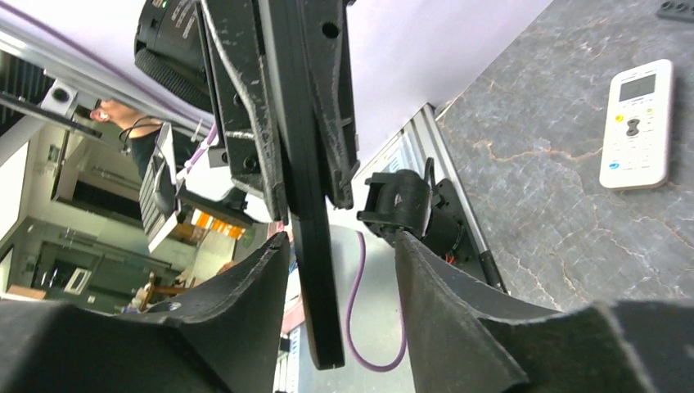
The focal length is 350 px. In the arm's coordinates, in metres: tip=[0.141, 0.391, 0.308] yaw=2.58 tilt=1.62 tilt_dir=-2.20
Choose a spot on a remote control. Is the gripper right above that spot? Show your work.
Remote control: at (639, 104)
Going straight down, the gripper lands at: (639, 376)
Gap right in the image ≈ 0.125 m
Gap up in the image ≈ 0.210 m
Image right, in the arm's axes = (cos(yaw), sin(yaw)) = (cos(2.58), sin(2.58)) = (-0.846, 0.533)
Image up, in the arm's axes = (-sin(yaw), cos(yaw)) = (-0.533, -0.846)
Move = gap right × image right + gap up × image up = 0.125 × (-0.846, 0.533) + 0.210 × (-0.533, -0.846) = (-0.218, -0.111) m
Target = tip + move = (0.141, 0.391) + (-0.218, -0.111) = (-0.077, 0.280) m
Distance to move = √((-0.218)² + (-0.111)²) = 0.245 m
Lined up (within 0.02 m)? 0.245 ≥ 0.02, so no
